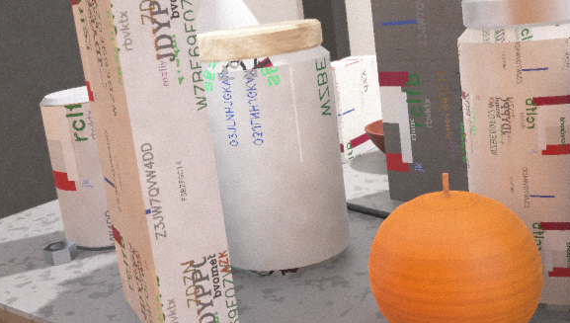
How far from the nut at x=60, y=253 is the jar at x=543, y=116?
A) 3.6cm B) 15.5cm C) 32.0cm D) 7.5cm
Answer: C)
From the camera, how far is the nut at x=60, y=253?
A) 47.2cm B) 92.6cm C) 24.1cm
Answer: A)
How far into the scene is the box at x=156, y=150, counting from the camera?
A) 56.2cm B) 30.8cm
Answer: B)
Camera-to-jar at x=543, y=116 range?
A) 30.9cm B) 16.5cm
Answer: A)
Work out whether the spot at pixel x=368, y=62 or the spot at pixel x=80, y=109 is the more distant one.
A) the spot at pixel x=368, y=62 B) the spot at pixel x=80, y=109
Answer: A)
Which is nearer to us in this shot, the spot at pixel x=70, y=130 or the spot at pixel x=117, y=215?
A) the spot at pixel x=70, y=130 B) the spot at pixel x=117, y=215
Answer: B)
